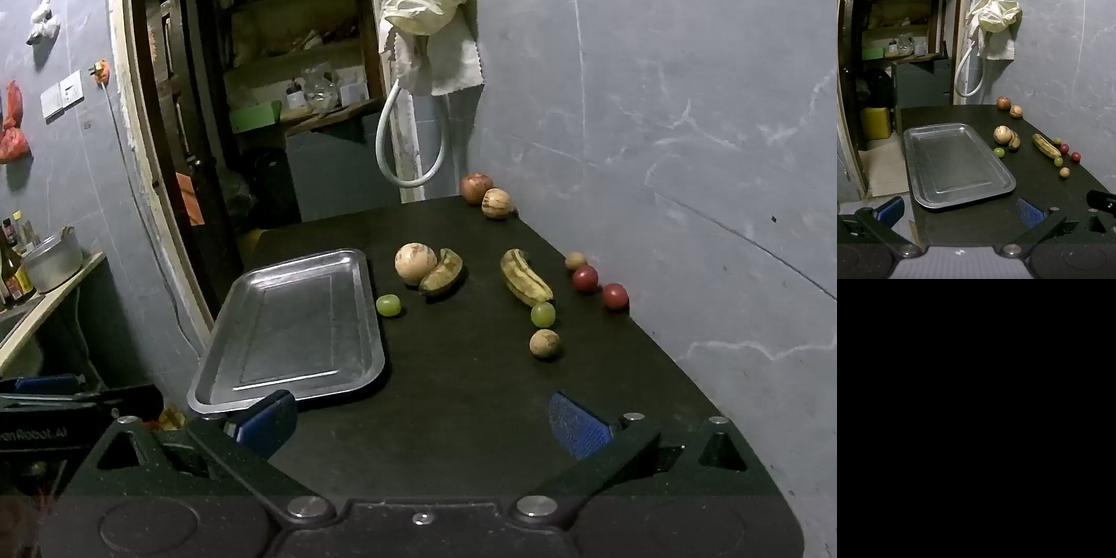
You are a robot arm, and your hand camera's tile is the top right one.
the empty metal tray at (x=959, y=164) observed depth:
40.1cm
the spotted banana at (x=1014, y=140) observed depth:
47.4cm
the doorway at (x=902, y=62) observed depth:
110.7cm
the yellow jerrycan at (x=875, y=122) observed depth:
163.1cm
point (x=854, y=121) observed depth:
134.6cm
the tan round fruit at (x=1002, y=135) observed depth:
47.6cm
